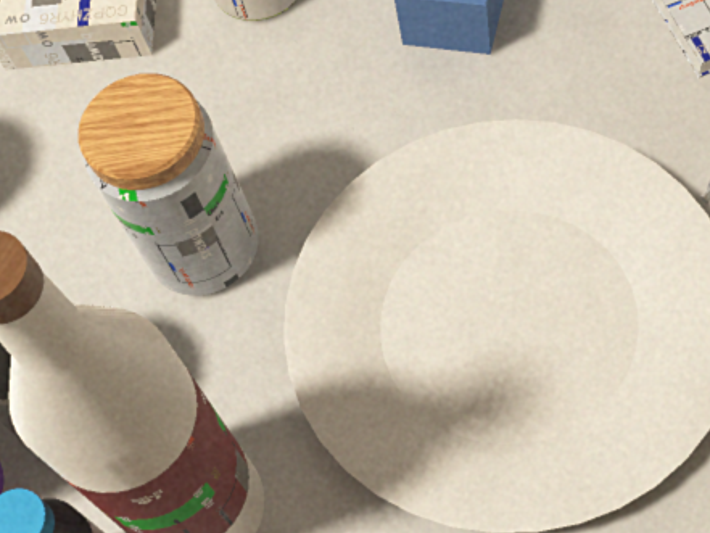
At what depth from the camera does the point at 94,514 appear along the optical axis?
729 millimetres

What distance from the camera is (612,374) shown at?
71.8 centimetres

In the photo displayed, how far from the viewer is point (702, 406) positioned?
27.09 inches

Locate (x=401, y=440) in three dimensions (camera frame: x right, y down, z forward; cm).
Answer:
(2.6, 9.7, 71.2)

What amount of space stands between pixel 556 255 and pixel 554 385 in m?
0.083

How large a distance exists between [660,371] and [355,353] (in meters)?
0.173

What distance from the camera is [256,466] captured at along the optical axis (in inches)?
28.68

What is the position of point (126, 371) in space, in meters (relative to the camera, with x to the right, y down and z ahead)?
(-0.095, 0.043, 0.528)

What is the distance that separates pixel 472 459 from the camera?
0.704m

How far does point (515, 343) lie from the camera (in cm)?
73.5

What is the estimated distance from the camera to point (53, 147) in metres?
0.851

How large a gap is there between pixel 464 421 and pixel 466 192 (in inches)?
5.75

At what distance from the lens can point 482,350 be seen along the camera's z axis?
73.6cm

